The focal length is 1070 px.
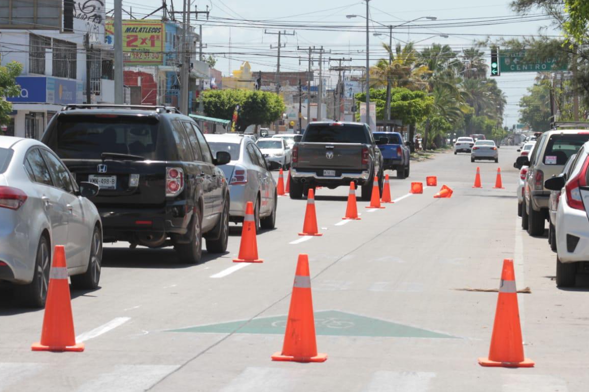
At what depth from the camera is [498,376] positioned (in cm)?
724

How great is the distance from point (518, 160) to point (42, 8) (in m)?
38.0

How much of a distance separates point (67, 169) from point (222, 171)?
5.84 meters

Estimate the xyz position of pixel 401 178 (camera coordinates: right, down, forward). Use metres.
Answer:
(4.64, -0.79, 46.63)

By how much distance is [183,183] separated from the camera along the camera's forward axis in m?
13.0

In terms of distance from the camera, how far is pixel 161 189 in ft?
42.4

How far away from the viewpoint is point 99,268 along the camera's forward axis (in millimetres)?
11420

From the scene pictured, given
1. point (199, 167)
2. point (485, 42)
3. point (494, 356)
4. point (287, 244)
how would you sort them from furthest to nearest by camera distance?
point (485, 42), point (287, 244), point (199, 167), point (494, 356)

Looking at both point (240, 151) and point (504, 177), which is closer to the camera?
point (240, 151)

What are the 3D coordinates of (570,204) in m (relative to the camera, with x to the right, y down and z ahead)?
(3.05, 0.09, 11.77)

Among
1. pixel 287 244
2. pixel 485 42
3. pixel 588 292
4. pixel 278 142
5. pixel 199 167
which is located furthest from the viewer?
pixel 278 142

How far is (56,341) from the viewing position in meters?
7.85

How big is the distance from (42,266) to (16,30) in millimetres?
45239

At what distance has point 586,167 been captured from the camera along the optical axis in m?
11.8

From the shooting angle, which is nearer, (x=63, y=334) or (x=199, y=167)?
(x=63, y=334)

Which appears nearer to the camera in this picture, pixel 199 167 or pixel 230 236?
pixel 199 167

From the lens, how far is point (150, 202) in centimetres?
1296

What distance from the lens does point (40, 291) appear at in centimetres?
971

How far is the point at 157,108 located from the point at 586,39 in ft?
73.4

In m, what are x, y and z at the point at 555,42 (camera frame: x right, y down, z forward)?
(8.81, -5.18, 36.04)

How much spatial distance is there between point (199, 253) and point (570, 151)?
8.25 metres

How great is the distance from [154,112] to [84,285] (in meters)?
2.86

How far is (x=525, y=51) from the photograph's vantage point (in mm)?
37760
